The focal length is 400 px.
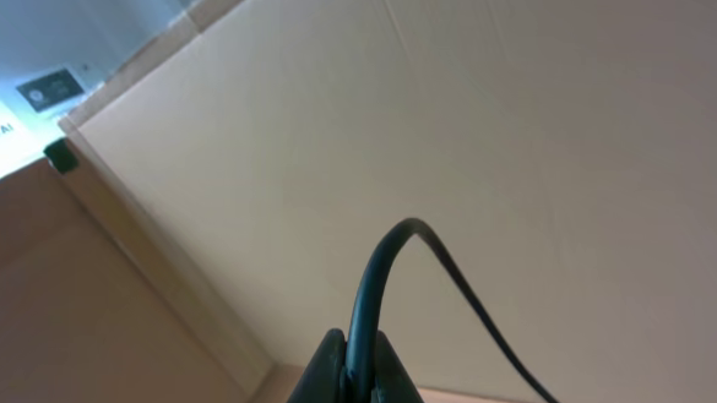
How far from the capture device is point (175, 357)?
0.93 m

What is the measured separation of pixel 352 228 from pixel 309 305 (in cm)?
27.7

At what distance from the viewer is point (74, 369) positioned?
2.581ft

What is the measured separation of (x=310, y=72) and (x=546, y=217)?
1.065 feet

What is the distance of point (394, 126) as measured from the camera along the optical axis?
0.47 m

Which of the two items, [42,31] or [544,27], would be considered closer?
[544,27]

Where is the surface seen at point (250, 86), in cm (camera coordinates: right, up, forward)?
(-14.7, 15.7, 54.0)

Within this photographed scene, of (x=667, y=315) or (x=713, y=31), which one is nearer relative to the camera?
(x=713, y=31)

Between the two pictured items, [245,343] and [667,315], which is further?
[245,343]

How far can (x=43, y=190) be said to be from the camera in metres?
0.80

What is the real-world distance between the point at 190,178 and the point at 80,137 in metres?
0.30

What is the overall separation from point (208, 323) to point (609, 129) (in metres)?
0.95

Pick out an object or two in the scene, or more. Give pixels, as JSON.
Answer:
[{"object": "thin black cable", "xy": [386, 259]}]

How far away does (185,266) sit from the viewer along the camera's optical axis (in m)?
0.95

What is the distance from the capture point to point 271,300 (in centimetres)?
88.0

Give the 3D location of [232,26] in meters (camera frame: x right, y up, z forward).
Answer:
(-0.157, 0.219, 0.493)

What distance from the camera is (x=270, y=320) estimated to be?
0.94 meters

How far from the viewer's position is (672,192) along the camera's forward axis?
0.38 m
